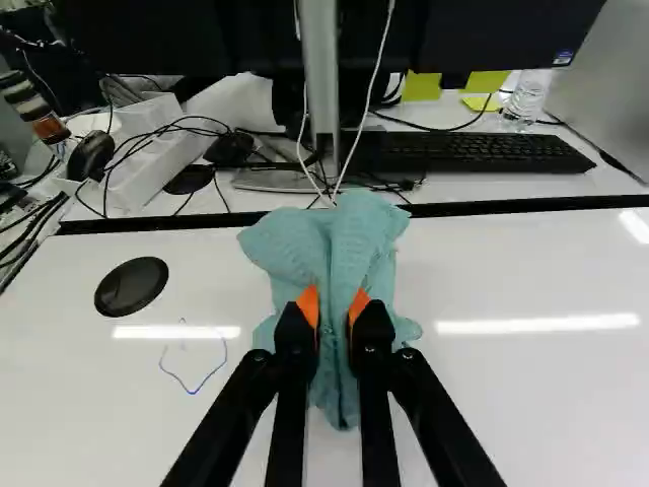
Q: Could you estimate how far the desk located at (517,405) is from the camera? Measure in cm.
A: 22 cm
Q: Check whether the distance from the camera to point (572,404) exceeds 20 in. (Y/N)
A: N
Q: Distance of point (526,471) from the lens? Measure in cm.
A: 19 cm
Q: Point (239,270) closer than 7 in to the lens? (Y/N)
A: N
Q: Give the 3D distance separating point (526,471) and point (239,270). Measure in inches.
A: 14 in
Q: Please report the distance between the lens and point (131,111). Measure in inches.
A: 16 in
